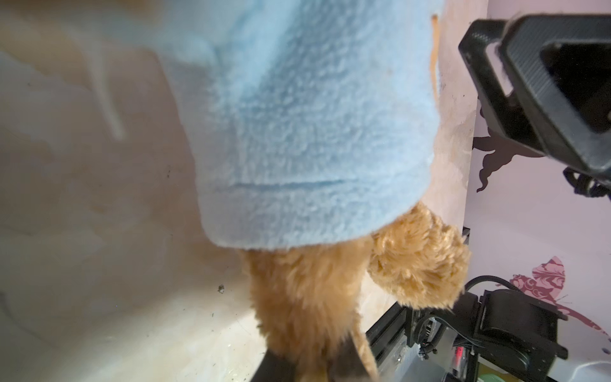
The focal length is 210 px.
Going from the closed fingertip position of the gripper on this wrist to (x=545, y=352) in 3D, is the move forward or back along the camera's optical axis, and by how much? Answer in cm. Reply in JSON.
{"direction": "forward", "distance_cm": 15.6}

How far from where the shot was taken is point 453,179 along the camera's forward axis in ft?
1.437

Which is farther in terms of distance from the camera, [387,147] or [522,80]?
[522,80]

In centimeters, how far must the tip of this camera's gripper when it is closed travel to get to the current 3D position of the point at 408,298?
5.6

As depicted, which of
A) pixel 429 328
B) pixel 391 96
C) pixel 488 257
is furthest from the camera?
pixel 488 257

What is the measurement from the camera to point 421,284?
10.7cm

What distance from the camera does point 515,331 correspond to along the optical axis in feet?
0.891

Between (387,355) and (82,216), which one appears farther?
(387,355)

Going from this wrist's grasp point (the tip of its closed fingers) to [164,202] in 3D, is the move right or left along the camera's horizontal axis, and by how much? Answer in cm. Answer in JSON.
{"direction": "left", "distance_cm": 6.5}

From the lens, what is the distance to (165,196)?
0.318 ft

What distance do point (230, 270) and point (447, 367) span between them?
2.474ft

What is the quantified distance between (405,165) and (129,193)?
0.105 meters

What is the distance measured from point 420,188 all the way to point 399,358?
0.360 m

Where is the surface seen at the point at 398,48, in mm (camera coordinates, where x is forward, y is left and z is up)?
(52, -22, 30)

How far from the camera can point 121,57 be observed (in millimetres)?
82

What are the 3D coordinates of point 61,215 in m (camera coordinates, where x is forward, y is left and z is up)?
(0.076, 0.089, -0.012)

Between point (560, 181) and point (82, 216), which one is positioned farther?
point (560, 181)

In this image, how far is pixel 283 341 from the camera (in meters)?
0.063

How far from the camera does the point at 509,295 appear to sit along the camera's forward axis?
0.308 meters

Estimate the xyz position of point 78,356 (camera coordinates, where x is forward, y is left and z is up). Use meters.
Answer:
(0.083, 0.090, -0.064)

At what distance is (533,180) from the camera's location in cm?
50.7

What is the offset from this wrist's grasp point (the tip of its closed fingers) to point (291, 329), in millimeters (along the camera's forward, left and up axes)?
(-31, 4, 10)

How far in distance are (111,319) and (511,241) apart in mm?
757

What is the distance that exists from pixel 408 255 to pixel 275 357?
7.2cm

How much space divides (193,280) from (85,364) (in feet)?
0.143

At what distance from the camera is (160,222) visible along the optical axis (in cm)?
9.7

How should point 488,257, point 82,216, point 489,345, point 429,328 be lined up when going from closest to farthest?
point 82,216, point 489,345, point 429,328, point 488,257
